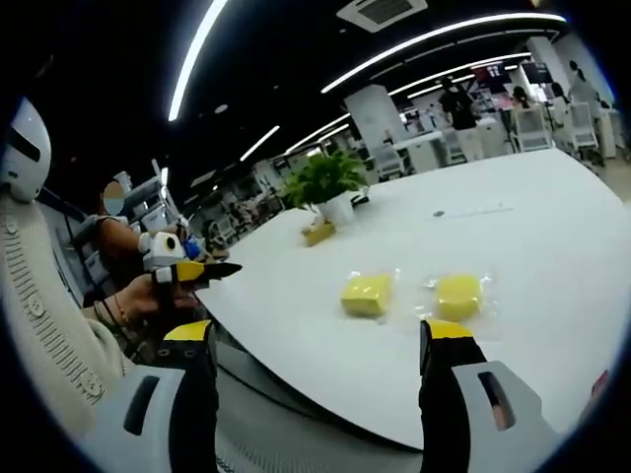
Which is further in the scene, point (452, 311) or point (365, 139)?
point (365, 139)

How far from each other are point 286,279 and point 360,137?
207.92 inches

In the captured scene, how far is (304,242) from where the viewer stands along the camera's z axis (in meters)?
0.946

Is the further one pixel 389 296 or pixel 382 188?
pixel 382 188

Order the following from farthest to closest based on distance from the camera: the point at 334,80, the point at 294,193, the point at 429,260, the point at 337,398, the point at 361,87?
the point at 361,87, the point at 334,80, the point at 294,193, the point at 429,260, the point at 337,398

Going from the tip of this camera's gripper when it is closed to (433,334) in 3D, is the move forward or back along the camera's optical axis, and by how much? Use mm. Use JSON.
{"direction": "back", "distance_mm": 47}

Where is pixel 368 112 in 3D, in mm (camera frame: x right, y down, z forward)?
(1344, -3164, 4710)

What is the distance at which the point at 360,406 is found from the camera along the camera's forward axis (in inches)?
8.11

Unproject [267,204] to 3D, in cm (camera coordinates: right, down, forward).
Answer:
(-131.9, -77.2, 544.9)

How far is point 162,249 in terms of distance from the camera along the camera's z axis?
28.9 centimetres

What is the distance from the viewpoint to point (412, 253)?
47.8cm

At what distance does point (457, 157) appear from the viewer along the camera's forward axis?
2.386m

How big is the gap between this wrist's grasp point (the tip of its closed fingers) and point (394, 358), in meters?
0.214

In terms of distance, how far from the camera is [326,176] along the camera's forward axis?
827mm

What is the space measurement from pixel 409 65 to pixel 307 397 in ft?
20.891

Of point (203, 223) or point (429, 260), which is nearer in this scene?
point (429, 260)

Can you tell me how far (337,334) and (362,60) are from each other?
14.711ft

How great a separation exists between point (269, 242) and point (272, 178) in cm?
448.2

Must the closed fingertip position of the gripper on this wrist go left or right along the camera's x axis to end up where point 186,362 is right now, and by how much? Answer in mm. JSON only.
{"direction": "left", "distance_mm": 66}

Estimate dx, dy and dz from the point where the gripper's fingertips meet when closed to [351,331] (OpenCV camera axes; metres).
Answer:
(0.053, 0.127, 0.225)

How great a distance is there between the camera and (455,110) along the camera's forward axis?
6.048ft

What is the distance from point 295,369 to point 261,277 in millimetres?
518

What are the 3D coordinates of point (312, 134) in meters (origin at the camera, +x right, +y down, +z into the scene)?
(-0.132, -2.640, 5.139)

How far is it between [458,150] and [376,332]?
10.206 feet

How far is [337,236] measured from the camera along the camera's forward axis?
0.821 meters

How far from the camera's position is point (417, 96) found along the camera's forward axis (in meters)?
4.414

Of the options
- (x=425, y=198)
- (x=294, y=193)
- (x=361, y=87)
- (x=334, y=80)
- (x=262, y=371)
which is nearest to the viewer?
(x=262, y=371)
